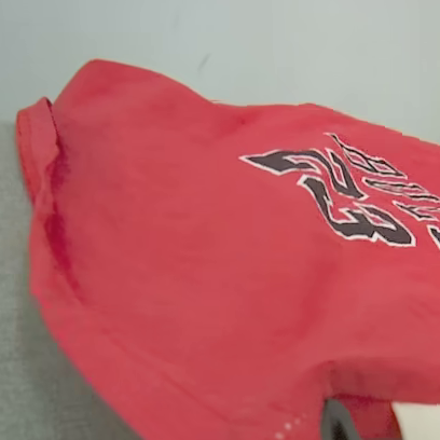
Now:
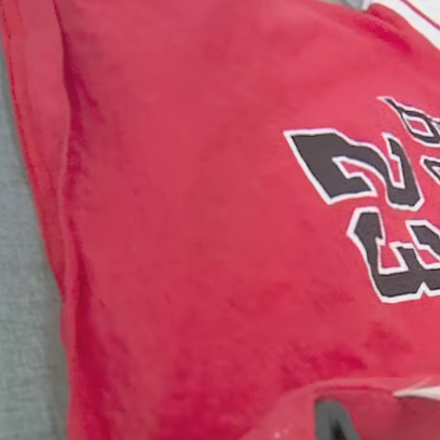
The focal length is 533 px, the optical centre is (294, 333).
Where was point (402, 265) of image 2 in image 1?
moved
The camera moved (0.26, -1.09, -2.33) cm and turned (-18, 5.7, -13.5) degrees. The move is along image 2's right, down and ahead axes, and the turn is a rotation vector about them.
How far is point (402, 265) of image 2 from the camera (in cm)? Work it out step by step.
In image 1: it moved, so can't triangulate
Depth ≈ 24.1 cm
